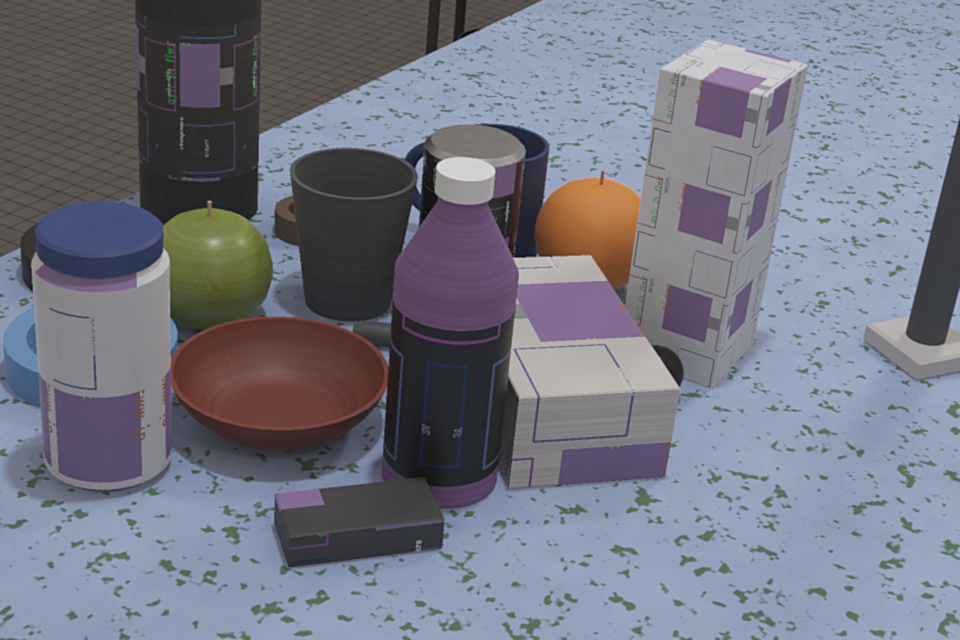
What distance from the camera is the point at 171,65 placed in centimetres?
105.8

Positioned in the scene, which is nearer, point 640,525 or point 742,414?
point 640,525

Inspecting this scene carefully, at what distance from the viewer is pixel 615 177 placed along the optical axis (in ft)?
4.173

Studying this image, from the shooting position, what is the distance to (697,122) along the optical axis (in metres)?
0.914

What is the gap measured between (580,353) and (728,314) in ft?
0.414

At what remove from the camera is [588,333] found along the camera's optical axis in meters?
0.906

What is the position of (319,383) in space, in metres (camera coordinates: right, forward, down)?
(-0.098, 0.935, 0.039)

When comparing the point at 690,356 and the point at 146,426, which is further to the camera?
the point at 690,356

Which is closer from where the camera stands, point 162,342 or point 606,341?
point 162,342

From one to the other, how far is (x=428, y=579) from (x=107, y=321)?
0.690 ft

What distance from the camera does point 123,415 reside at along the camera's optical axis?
804 mm

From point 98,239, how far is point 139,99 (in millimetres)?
347

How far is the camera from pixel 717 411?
95.9 cm

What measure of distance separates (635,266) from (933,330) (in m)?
0.213

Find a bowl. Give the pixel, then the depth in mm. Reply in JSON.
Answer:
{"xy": [278, 380], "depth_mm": 937}

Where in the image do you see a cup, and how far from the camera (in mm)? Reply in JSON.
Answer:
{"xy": [350, 228], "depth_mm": 975}

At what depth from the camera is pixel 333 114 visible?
134.2 cm

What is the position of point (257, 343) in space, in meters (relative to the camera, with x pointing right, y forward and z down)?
(-0.137, 0.943, 0.014)

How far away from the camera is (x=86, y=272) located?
0.762 metres
